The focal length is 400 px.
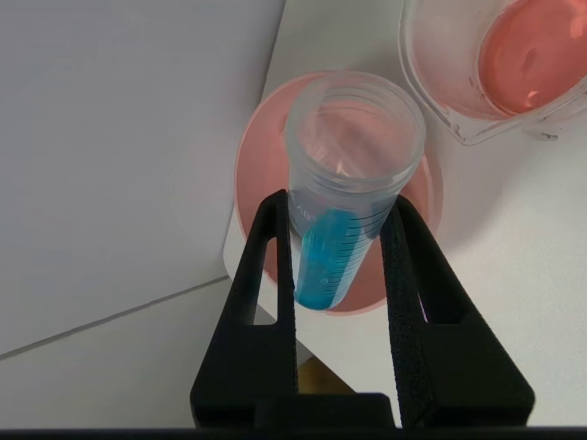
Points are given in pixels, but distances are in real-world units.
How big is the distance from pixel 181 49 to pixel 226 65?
0.044 m

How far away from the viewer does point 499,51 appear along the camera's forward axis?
0.229 metres

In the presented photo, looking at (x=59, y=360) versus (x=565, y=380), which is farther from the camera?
(x=59, y=360)

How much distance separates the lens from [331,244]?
0.390ft

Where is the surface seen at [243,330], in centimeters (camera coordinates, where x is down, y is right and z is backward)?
(2.2, -1.0, -7.9)

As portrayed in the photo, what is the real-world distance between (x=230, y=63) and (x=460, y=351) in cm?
30.1

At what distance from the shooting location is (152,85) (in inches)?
11.04

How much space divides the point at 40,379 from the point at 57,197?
0.581 feet

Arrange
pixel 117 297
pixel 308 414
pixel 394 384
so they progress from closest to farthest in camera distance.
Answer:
pixel 308 414 → pixel 394 384 → pixel 117 297

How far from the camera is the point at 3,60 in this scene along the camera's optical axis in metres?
0.212

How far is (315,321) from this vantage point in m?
0.375

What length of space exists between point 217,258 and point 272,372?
1.238ft

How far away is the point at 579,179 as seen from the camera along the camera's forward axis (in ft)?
0.719

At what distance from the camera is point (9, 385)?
32.0 cm

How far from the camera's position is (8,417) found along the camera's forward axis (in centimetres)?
33.6

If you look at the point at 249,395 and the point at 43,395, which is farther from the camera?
the point at 43,395

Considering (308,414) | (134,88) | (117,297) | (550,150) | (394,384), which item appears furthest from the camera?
(117,297)

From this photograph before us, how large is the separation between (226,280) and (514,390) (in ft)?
1.408

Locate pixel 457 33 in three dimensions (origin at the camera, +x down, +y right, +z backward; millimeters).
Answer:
(-115, 101, -238)

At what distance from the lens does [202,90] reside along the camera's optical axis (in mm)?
312

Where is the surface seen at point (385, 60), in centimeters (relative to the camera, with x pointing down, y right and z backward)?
(-11.4, 6.6, -28.0)

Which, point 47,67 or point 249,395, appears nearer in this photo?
point 249,395

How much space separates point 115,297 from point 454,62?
1.080ft
